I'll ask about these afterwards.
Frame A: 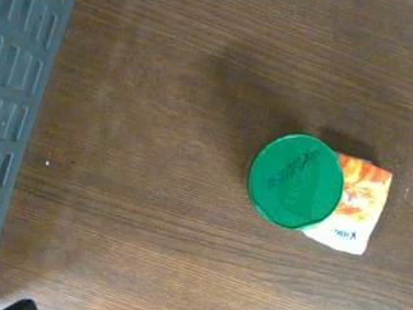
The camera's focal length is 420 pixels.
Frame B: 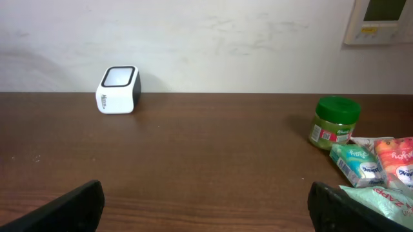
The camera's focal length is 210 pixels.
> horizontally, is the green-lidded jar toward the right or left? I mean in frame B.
Right.
